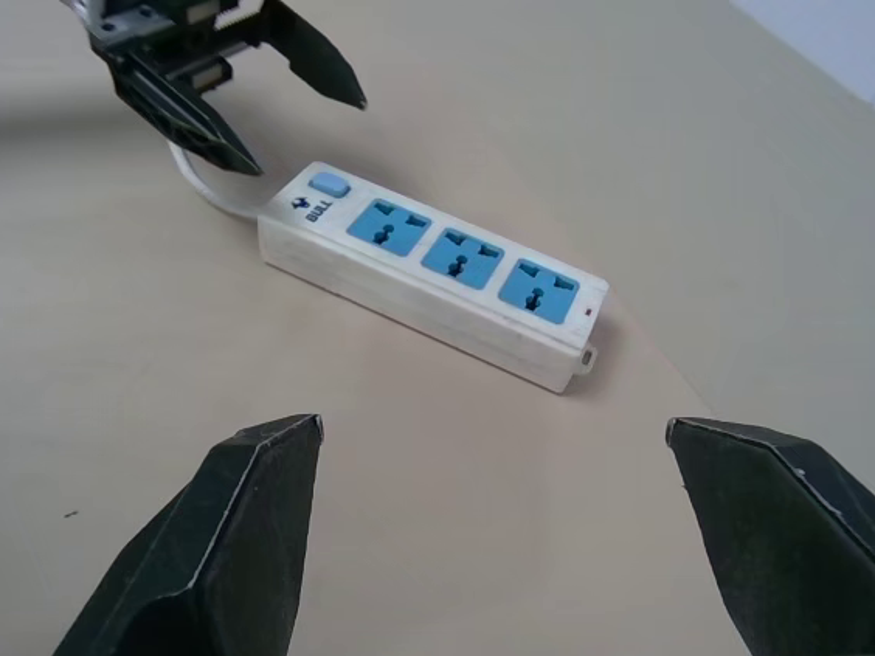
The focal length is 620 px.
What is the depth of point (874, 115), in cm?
59.8
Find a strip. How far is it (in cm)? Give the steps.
Location: (433, 270)
Edges: (272, 200), (591, 341)
Apparent span = √((591 - 272)² + (341 - 200)²) = 349 px
True span ≈ 18.0 cm
Depth = focal length · true span / apparent span = 620 · 18.0 / 349 = 32.0 cm
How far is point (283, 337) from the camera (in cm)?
30.6
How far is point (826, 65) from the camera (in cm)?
57.4
